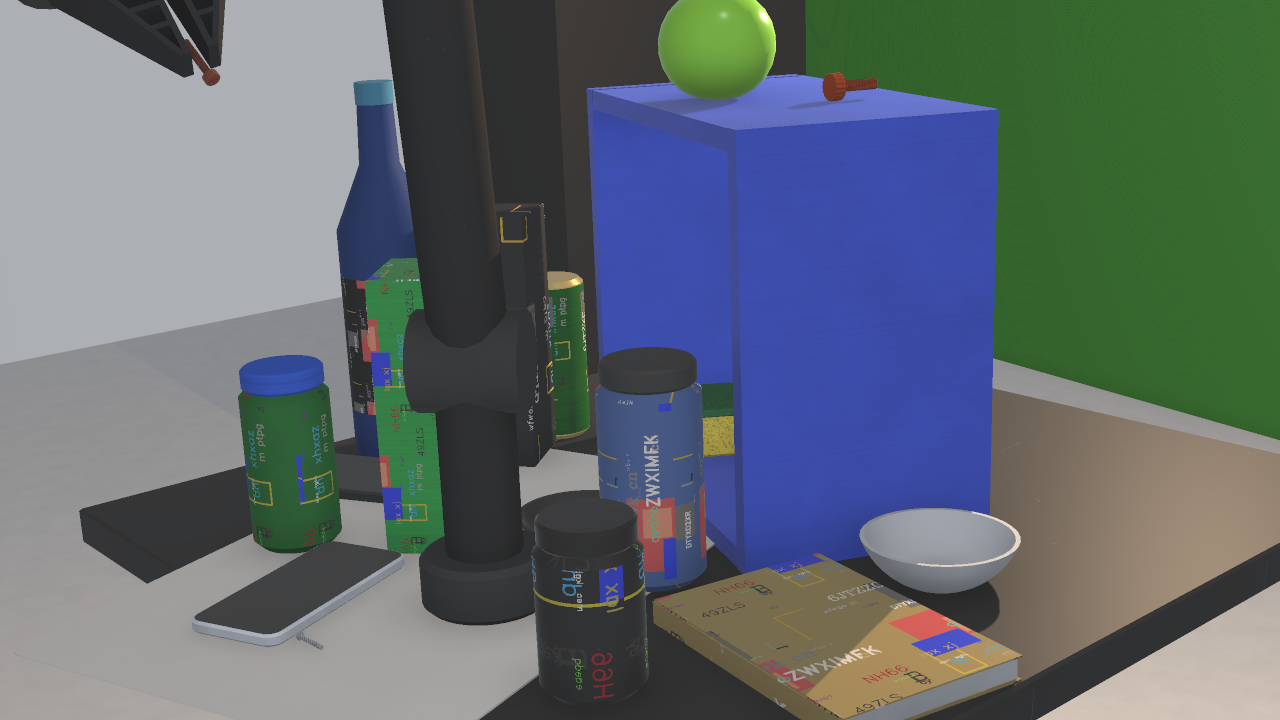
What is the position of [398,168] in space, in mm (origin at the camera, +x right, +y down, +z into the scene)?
(-190, -151, 1229)

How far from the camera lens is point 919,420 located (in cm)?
102.8

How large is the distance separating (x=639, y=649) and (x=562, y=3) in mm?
2158

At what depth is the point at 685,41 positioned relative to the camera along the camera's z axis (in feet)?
3.531

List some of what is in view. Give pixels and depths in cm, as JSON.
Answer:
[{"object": "bowl", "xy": [939, 547], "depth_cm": 102.8}, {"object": "bolt", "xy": [840, 86], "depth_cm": 107.0}]

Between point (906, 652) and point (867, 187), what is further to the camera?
point (867, 187)

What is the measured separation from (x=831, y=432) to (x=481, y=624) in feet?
0.836

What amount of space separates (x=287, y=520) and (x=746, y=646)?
1.173 ft

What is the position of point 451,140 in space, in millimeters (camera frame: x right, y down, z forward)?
(-104, -121, 863)

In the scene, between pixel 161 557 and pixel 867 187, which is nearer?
pixel 867 187

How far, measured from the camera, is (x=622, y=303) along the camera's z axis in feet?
4.182

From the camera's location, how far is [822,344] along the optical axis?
0.992 meters

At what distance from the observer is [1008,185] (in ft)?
15.456

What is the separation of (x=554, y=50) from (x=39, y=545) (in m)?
1.775

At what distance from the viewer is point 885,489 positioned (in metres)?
1.032

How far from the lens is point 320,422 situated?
1.065 metres

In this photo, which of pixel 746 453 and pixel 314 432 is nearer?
pixel 746 453

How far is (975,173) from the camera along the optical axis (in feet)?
3.270
